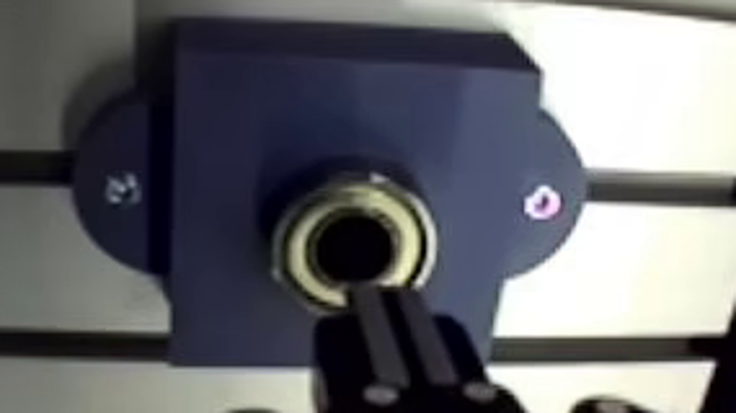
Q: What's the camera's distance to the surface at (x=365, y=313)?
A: Roughly 167 mm.
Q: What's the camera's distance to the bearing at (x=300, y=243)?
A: Roughly 201 mm.
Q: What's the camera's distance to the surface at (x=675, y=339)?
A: Roughly 282 mm.
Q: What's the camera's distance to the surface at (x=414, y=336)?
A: Roughly 159 mm.
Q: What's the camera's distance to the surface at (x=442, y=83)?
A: Roughly 199 mm.
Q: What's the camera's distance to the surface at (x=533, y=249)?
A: Roughly 237 mm.
